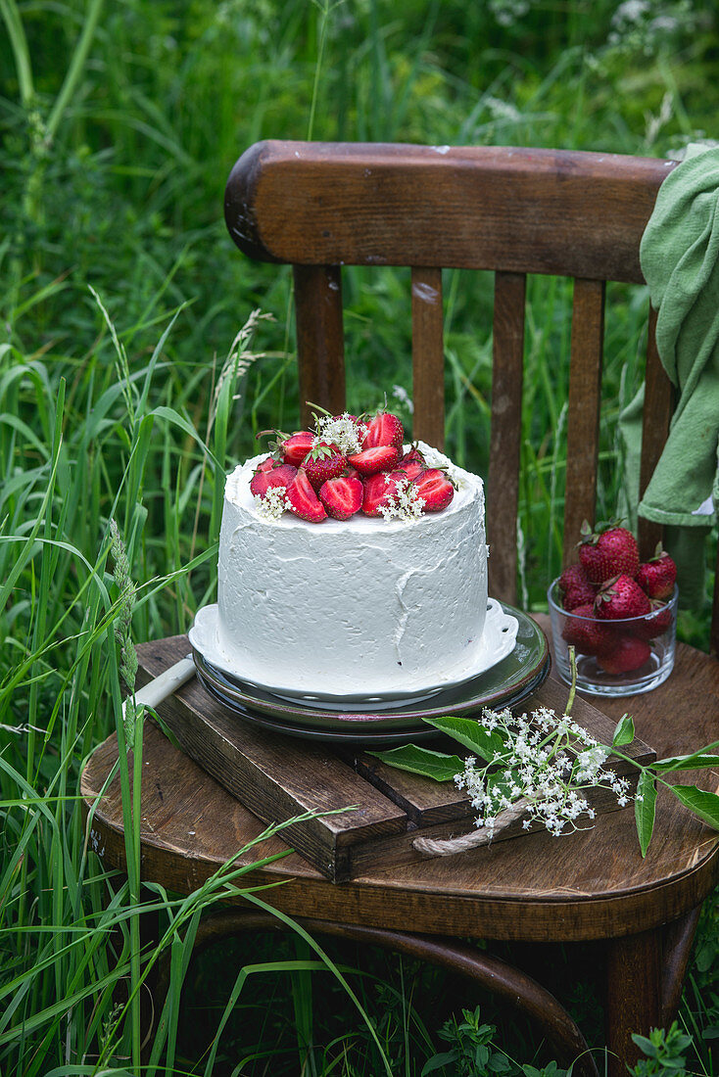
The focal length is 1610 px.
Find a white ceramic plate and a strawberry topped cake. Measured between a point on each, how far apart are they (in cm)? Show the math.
White ceramic plate: pixel (479, 664), depth: about 107.3 cm
Strawberry topped cake: pixel (352, 563), depth: about 101.3 cm
Difference across the image: about 10.8 cm
Depth difference = 107.3 - 101.3 = 6.0 cm
Straight-line distance = sqrt(difference across the image^2 + depth difference^2) = sqrt(10.8^2 + 6.0^2) = 12.4 cm
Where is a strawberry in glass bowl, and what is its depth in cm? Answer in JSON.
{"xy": [614, 615], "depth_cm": 116.4}
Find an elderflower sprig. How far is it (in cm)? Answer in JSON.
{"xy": [538, 773], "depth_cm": 99.5}
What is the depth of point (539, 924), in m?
0.986
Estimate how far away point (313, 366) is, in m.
1.375
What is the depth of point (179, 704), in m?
1.114
